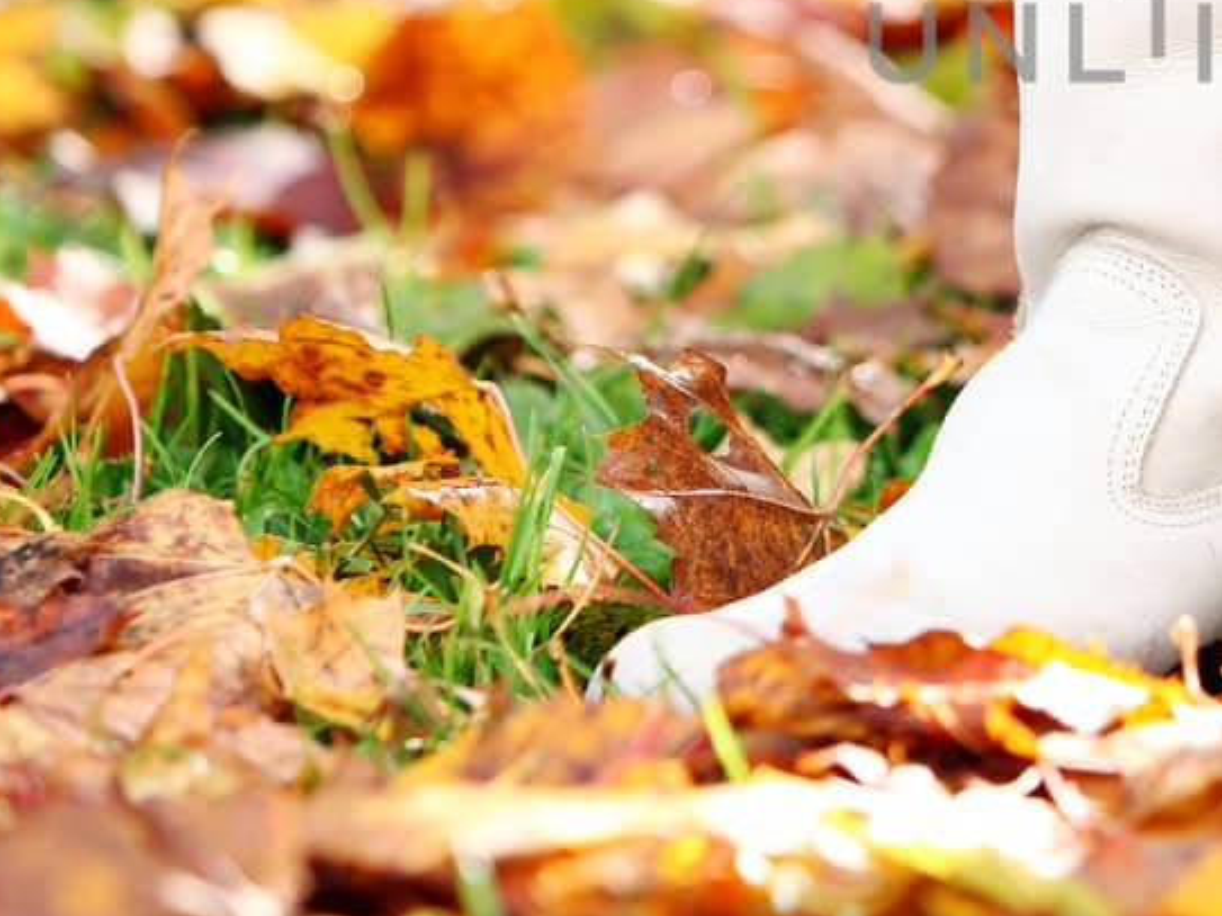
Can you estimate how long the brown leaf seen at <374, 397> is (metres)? 0.11 m
